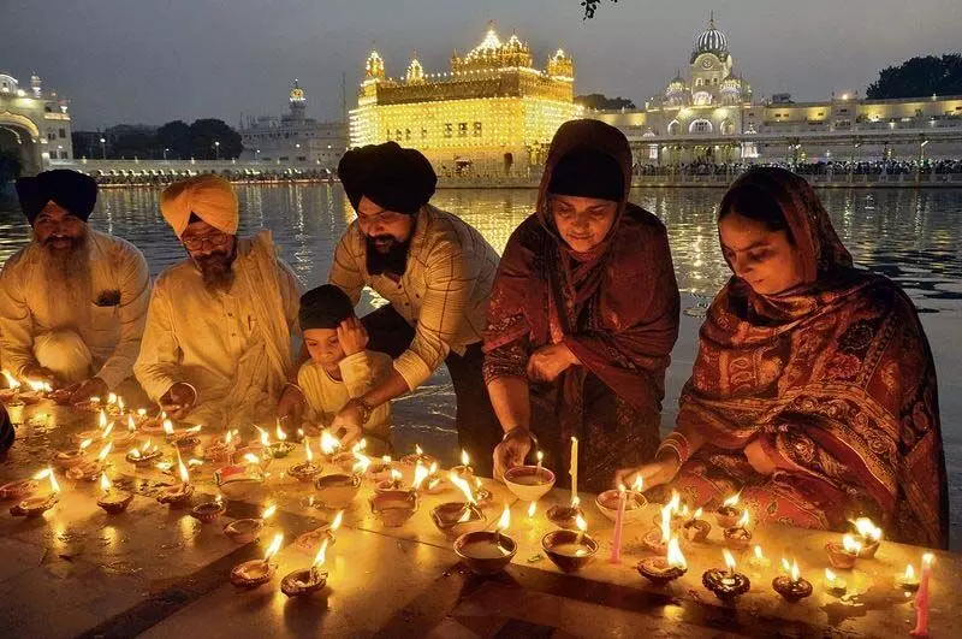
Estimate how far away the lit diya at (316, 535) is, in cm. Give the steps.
Opposite edges: (295, 543), (344, 512)
Real size ≈ 16.1 cm
Apparent size = √((344 − 295)² + (543 − 512)²) = 58 px
Focal length ≈ 740 px
Depth = focal length × real size / apparent size = 740 × 16.1 / 58 = 205.4 cm
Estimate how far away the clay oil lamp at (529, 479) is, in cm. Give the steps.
Opposite edges: (509, 490), (541, 460)
Real size ≈ 14.0 cm
Apparent size = √((541 − 509)² + (490 − 460)²) = 44 px
Depth = focal length × real size / apparent size = 740 × 14.0 / 44 = 235.5 cm
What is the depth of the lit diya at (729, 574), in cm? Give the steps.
Opposite edges: (722, 550), (749, 588)
Real size ≈ 11.4 cm
Apparent size = √((749 − 722)² + (588 − 550)²) = 47 px
Depth = focal length × real size / apparent size = 740 × 11.4 / 47 = 179.5 cm
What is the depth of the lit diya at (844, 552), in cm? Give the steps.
Opposite edges: (844, 534), (843, 569)
Real size ≈ 9.0 cm
Apparent size = √((844 − 843)² + (569 − 534)²) = 35 px
Depth = focal length × real size / apparent size = 740 × 9.0 / 35 = 190.3 cm
